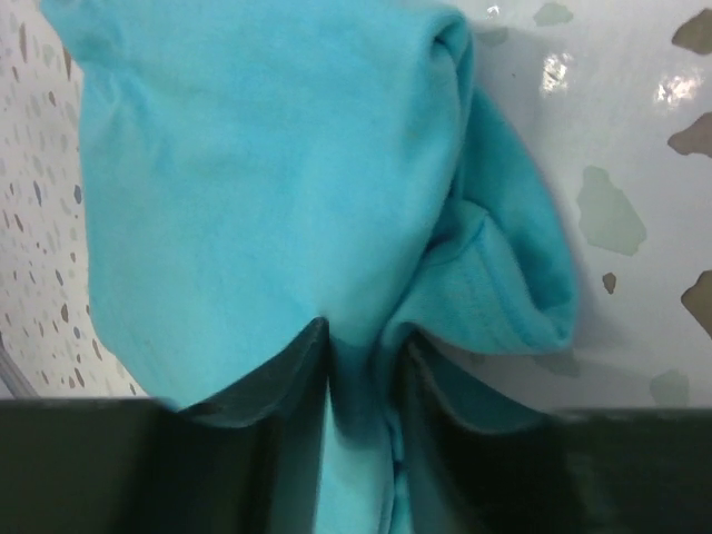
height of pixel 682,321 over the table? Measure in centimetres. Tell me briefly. It's 0.0 centimeters up.
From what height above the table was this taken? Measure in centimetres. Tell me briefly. The camera is at 11.8 centimeters.
